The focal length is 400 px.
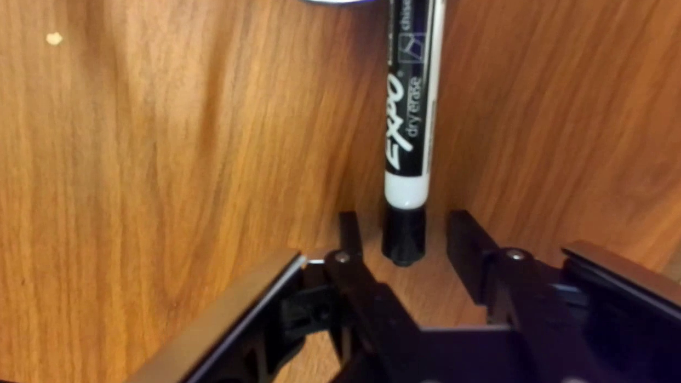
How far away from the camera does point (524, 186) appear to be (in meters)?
0.159

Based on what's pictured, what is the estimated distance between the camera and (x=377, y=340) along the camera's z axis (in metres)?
0.092

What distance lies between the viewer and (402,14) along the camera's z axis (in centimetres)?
12.2

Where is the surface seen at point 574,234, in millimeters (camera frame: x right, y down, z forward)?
(97, 18, 167)

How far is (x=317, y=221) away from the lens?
0.167 metres

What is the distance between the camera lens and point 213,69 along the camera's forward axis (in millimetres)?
143

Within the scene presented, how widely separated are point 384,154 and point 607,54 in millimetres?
83

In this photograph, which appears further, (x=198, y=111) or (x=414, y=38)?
(x=198, y=111)

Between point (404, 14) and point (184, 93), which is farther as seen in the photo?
point (184, 93)

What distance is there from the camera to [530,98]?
144 mm

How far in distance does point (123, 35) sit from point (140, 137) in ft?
0.121

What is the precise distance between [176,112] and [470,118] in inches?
4.29

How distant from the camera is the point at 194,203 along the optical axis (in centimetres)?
16.5

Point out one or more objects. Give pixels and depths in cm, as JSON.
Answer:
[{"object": "marker", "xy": [410, 119], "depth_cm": 13.6}]

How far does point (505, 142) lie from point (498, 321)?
81mm

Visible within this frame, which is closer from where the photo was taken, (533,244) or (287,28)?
(287,28)

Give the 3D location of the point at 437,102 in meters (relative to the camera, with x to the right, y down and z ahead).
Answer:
(0.035, -0.032, 0.146)

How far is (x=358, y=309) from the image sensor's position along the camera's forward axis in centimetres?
10.3
